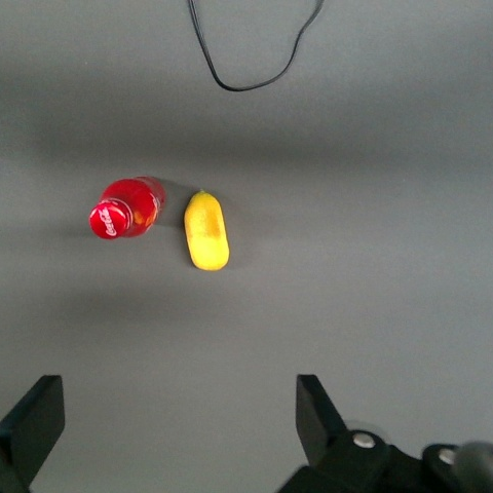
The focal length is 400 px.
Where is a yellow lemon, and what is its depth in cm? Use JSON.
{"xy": [206, 230], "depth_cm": 41.5}
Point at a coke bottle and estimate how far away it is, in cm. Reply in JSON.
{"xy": [125, 207], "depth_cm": 28.4}
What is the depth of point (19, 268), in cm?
46.7
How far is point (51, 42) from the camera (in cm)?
42.0
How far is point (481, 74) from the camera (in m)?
0.43
